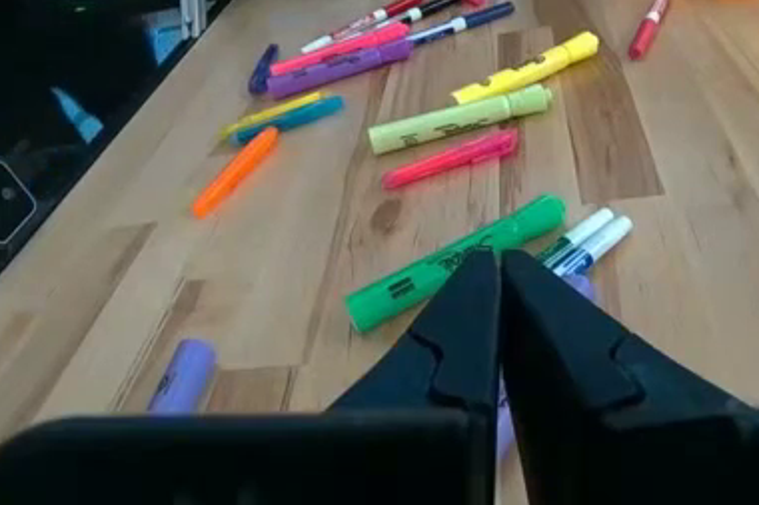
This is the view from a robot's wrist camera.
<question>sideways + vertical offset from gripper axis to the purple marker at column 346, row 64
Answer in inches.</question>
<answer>Shift 3.5 inches left and 2.1 inches down.</answer>
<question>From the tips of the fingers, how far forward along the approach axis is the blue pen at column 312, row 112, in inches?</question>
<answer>14.2 inches forward.</answer>
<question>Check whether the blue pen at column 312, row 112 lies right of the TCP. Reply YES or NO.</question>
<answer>NO</answer>
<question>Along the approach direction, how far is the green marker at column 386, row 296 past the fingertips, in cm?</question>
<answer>16.2 centimetres in the pointing direction.</answer>
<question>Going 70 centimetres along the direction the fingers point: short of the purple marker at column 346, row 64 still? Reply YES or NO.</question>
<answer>NO</answer>
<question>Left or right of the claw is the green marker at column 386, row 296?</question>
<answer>I'd say left.</answer>
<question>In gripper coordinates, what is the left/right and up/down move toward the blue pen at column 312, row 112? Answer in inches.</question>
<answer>To center the blue pen at column 312, row 112 on the tool axis, the gripper moves 4.2 inches left and 3.0 inches down.</answer>
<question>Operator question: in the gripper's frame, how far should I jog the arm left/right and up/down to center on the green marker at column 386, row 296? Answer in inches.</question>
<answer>It's 1.4 inches left and 4.2 inches down in the gripper's frame.</answer>
